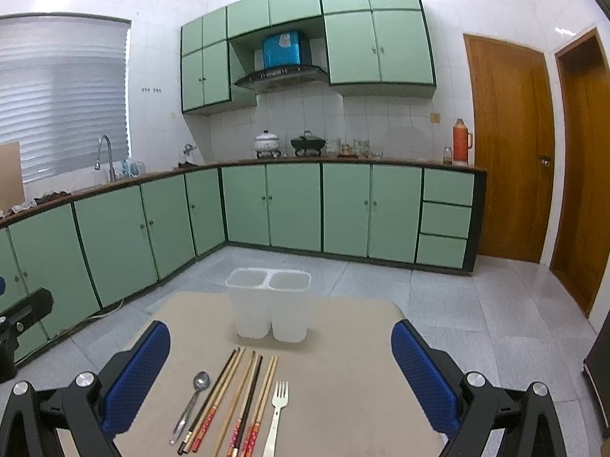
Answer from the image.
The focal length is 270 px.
the white two-compartment holder/the white plastic fork closer to camera:
the white plastic fork
the white two-compartment holder breadth:
140 millimeters
